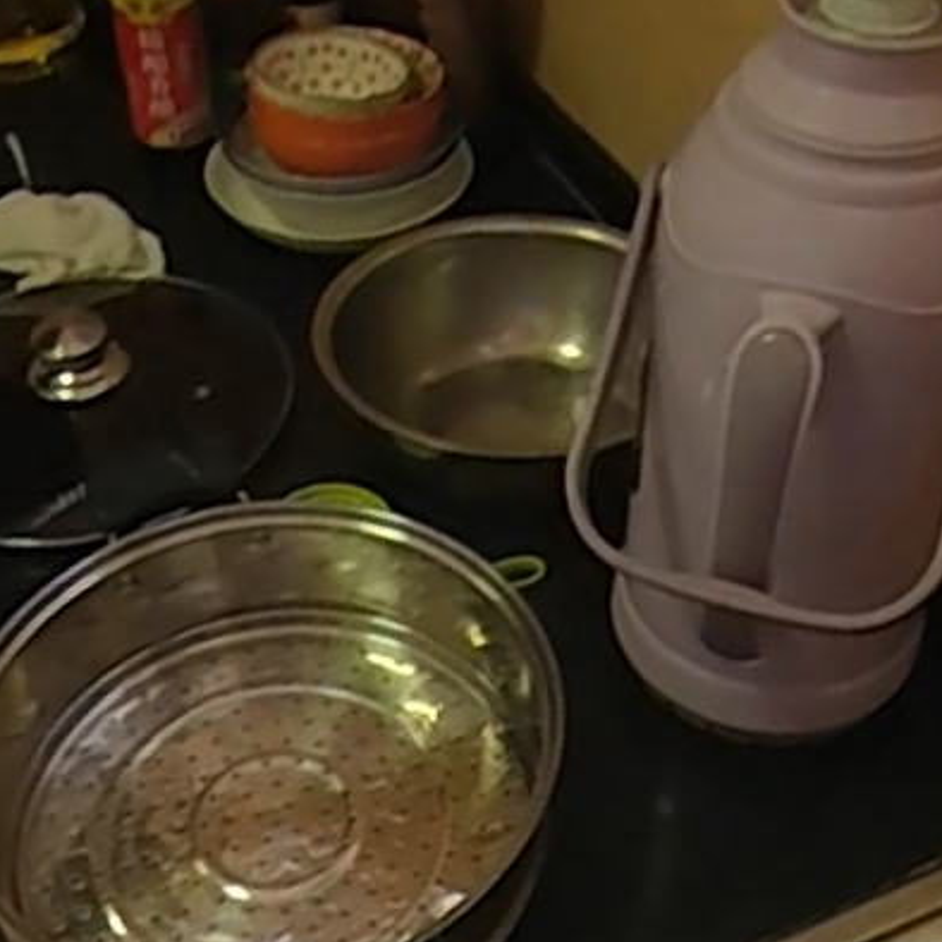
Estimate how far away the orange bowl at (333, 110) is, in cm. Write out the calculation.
Opposite edges: (246, 102), (446, 102)
Actual size ≈ 14.8 cm
Size in the image = 446 - 246 = 200 px
Focal length ≈ 1480 px
Distance from the camera = focal length * actual size / size in the image = 1480 * 14.8 / 200 = 109.5 cm
